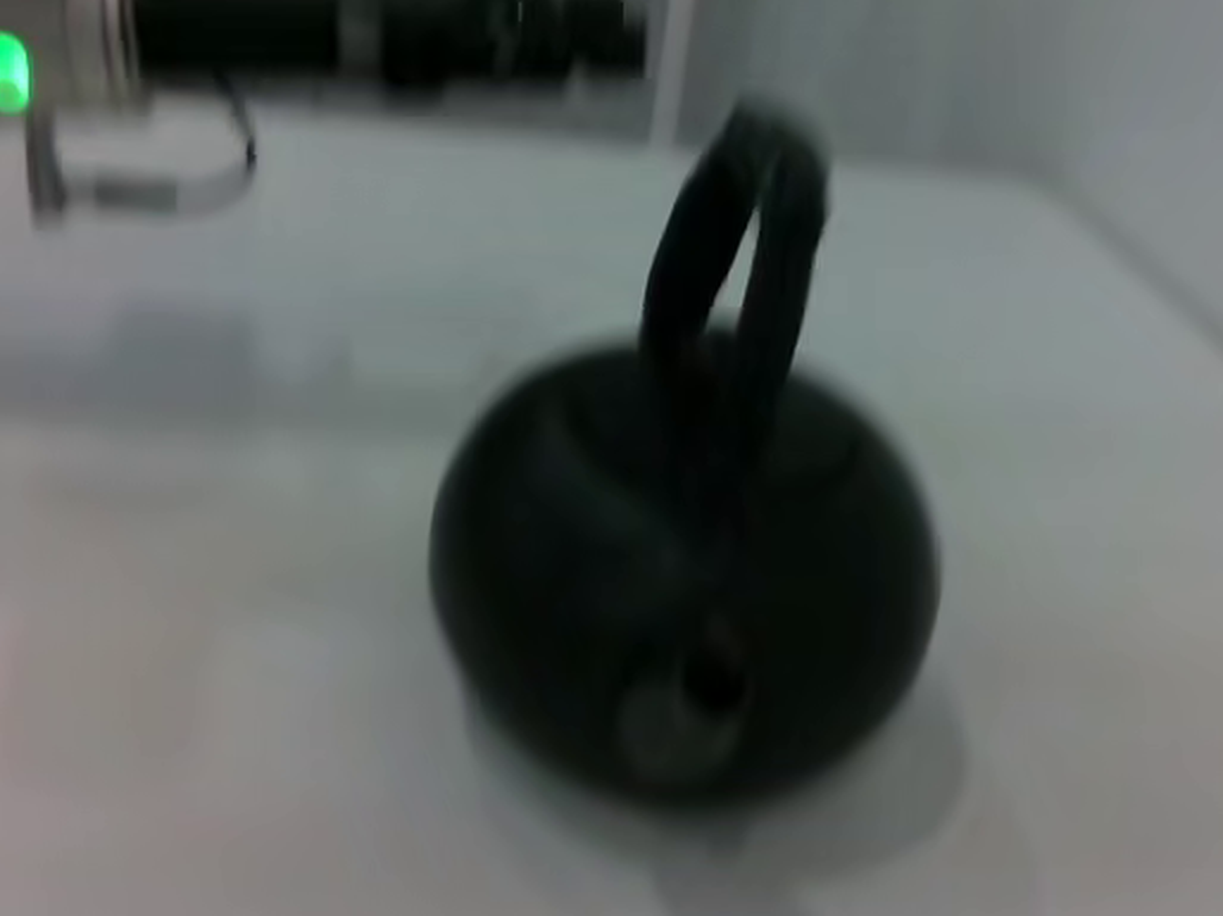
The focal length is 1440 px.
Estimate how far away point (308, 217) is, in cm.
61.8
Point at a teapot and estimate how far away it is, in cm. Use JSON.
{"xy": [686, 586], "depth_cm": 31.1}
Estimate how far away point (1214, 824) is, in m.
0.37
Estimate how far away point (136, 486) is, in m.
0.43
